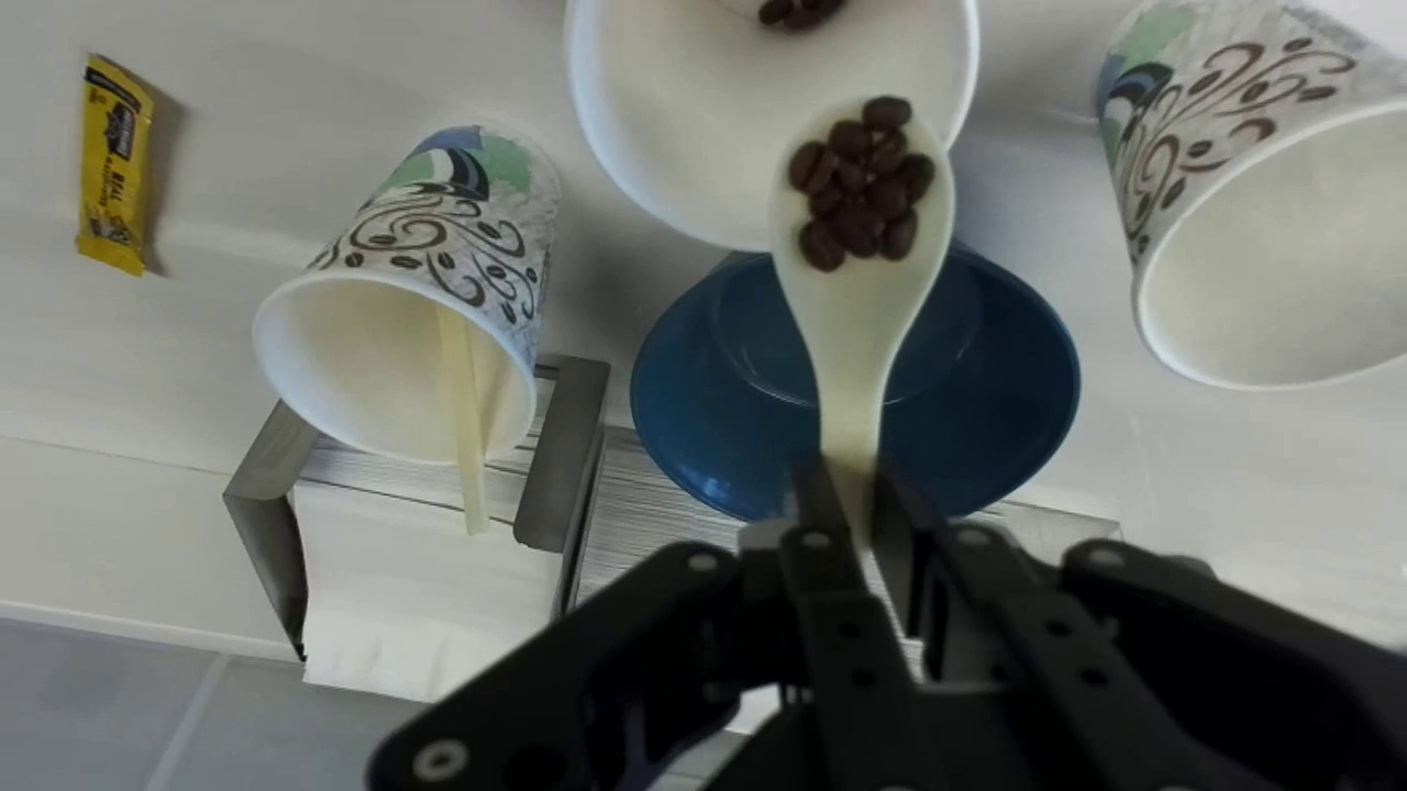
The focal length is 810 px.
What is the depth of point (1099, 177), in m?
0.31
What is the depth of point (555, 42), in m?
0.29
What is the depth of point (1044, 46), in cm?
27.3
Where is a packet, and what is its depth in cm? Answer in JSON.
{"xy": [112, 164], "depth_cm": 32.8}
